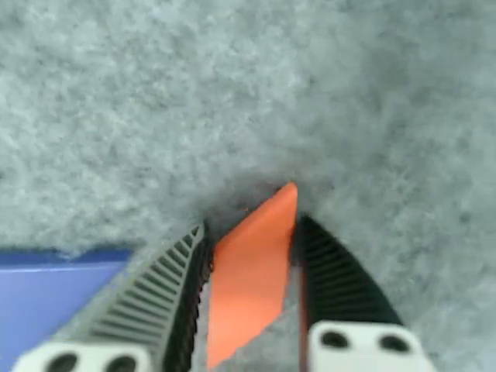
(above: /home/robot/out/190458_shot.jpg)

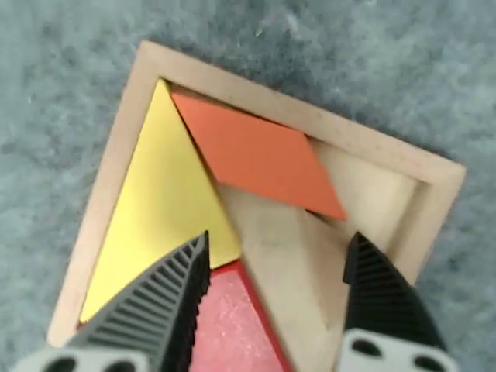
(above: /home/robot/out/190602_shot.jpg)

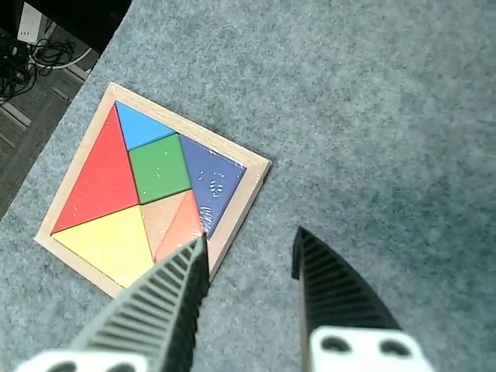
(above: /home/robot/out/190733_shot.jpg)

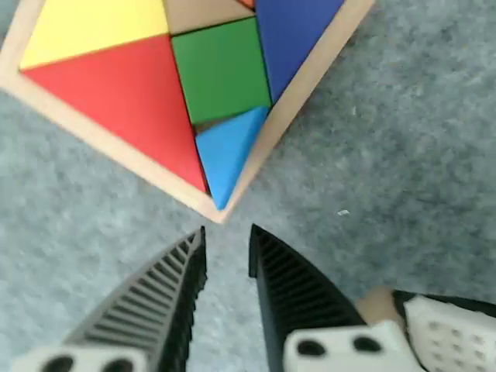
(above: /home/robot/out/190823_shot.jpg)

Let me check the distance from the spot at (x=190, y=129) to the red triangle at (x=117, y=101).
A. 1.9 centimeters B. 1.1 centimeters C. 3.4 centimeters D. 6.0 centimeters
C. 3.4 centimeters

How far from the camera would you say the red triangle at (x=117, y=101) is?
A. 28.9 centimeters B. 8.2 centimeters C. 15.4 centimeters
C. 15.4 centimeters

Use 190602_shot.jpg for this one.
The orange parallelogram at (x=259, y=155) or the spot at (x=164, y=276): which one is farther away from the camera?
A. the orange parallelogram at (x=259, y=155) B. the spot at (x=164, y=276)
A. the orange parallelogram at (x=259, y=155)

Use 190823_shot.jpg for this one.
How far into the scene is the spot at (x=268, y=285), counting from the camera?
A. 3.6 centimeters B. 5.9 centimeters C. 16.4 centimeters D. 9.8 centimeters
D. 9.8 centimeters

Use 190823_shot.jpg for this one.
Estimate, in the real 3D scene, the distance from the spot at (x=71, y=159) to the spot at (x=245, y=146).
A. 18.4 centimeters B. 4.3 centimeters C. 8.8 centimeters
C. 8.8 centimeters

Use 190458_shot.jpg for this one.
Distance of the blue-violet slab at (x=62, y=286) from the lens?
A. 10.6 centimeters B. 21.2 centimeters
A. 10.6 centimeters

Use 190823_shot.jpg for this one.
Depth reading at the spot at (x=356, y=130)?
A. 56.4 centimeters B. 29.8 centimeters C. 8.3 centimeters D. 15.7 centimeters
D. 15.7 centimeters

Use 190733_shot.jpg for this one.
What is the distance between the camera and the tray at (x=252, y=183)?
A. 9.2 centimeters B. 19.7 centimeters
B. 19.7 centimeters

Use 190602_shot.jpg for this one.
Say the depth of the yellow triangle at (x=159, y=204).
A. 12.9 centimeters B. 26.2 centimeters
A. 12.9 centimeters

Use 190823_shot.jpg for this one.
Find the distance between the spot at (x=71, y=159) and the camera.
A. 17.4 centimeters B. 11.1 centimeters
A. 17.4 centimeters

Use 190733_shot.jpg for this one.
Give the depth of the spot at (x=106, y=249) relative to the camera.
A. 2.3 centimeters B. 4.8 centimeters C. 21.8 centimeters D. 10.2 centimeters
C. 21.8 centimeters

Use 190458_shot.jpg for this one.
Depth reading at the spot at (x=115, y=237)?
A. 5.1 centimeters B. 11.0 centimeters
B. 11.0 centimeters

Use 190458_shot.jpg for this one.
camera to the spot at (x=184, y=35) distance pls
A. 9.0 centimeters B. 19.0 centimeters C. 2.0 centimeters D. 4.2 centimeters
A. 9.0 centimeters

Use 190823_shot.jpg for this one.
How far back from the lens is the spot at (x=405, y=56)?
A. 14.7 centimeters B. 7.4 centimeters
A. 14.7 centimeters

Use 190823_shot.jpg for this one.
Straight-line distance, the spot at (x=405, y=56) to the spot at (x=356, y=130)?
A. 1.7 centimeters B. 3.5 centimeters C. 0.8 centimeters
B. 3.5 centimeters

